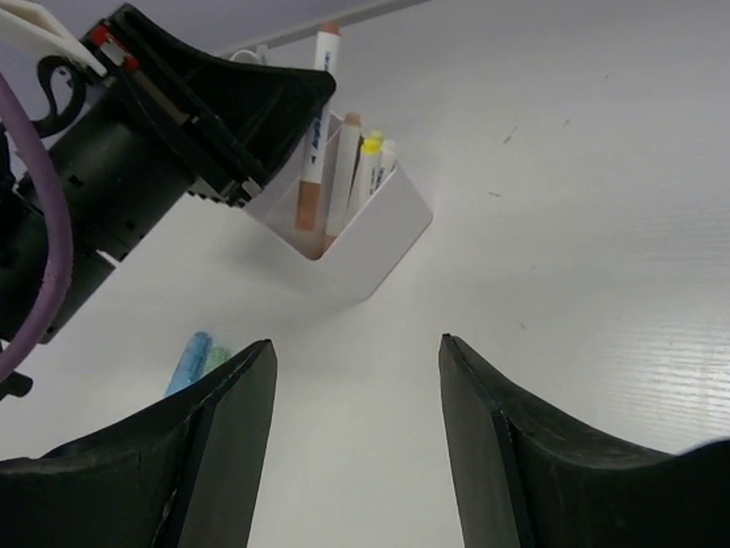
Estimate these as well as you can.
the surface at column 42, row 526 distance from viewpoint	5cm
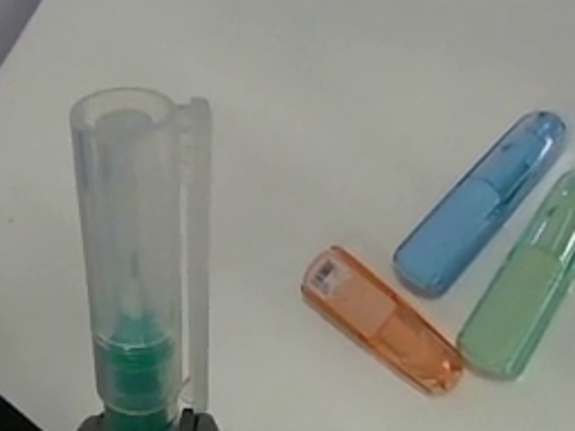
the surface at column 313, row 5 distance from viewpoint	47cm
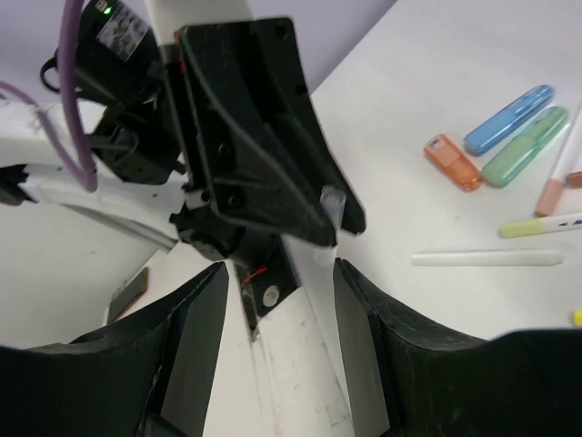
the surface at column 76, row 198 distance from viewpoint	43cm
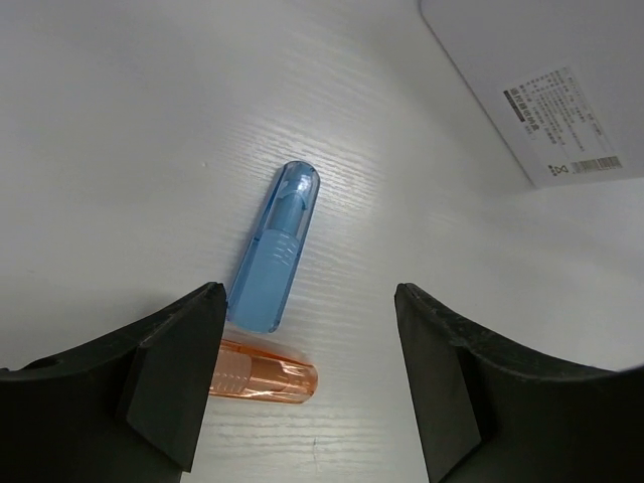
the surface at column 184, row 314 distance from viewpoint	11cm
